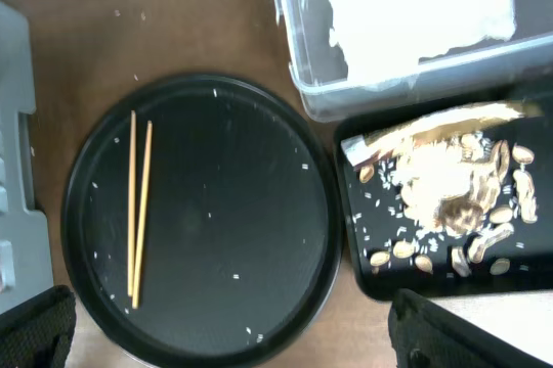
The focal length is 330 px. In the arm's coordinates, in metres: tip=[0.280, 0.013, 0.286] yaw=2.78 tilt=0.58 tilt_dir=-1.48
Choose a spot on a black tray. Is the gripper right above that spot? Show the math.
Black tray: pixel (535, 271)
Where the gripper would land: (302, 235)
Error right in the image ≈ 0.216 m
Error up in the image ≈ -0.026 m
Image right, in the arm's axes = (cos(yaw), sin(yaw)) = (cos(2.78), sin(2.78)) = (-0.935, 0.354)
Image up, in the arm's axes = (-sin(yaw), cos(yaw)) = (-0.354, -0.935)
Move = error right * image right + error up * image up = 0.216 * (-0.935, 0.354) + (-0.026) * (-0.354, -0.935) = (-0.193, 0.101) m
Target = tip + move = (0.280, 0.013) + (-0.193, 0.101) = (0.087, 0.114) m
Distance to move = sqrt((-0.193)^2 + 0.101^2) = 0.218 m
Lined up (within 0.02 m)? 0.218 >= 0.02, so no
